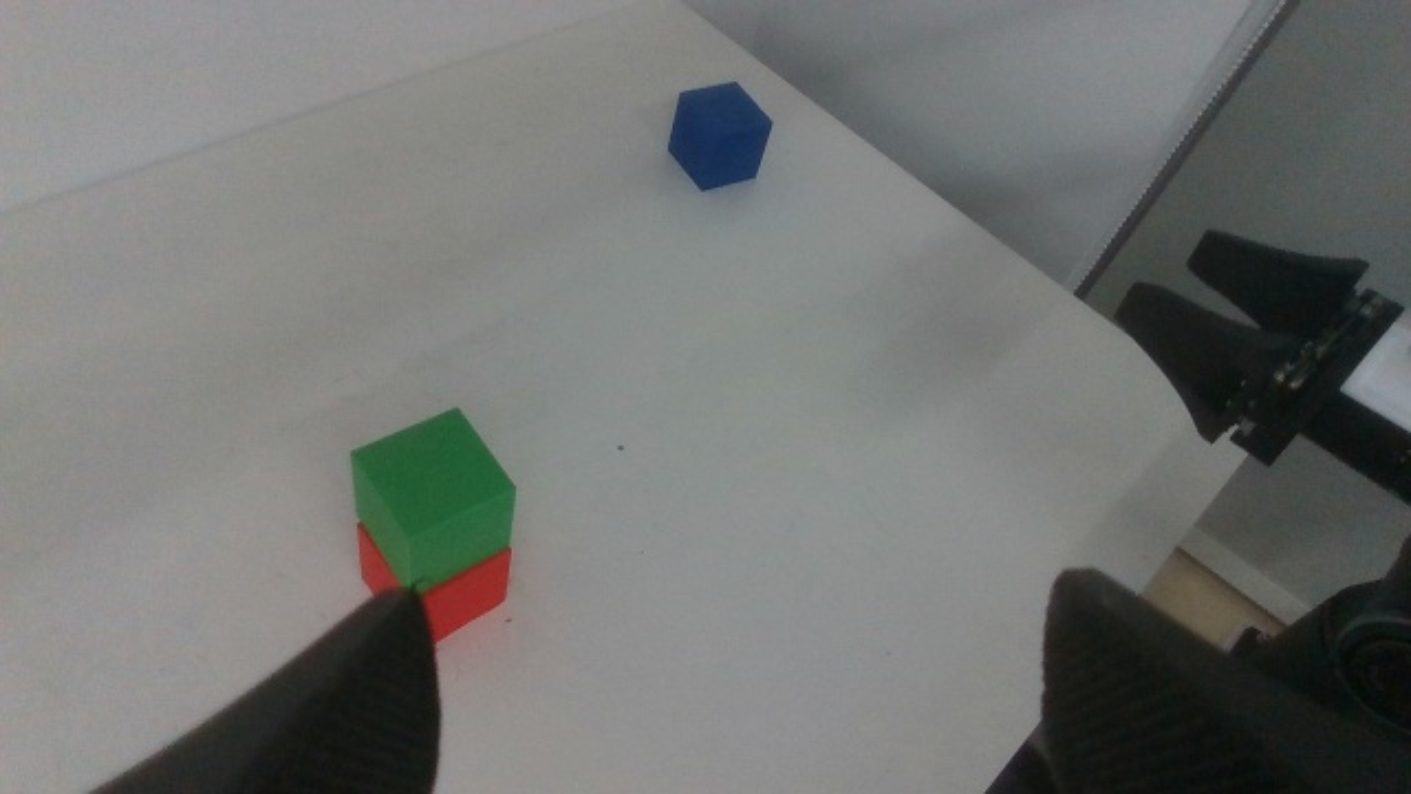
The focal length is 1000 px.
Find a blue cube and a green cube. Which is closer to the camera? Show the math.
Blue cube: at (722, 124), depth ≈ 69.9 cm
Green cube: at (433, 488), depth ≈ 41.1 cm
Compare the depths: 41.1 < 69.9
Closer: green cube
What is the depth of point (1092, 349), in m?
0.695
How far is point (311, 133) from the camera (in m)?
0.682
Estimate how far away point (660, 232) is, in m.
0.687
